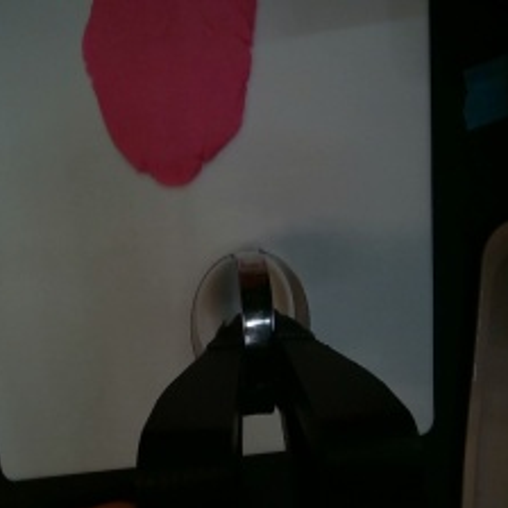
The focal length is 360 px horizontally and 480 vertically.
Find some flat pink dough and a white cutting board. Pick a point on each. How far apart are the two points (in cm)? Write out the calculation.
Flat pink dough: at (171, 94), depth ≈ 18.7 cm
White cutting board: at (357, 139), depth ≈ 18.8 cm
Difference across the image ≈ 10.0 cm
Depth difference = 18.8 − 18.7 = 0.1 cm
Straight-line distance = √(difference across the image² + depth difference²) = √(10.0² + 0.1²) = 10.0 cm
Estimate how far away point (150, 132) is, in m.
0.191
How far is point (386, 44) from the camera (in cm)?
18.2
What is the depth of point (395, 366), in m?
0.201
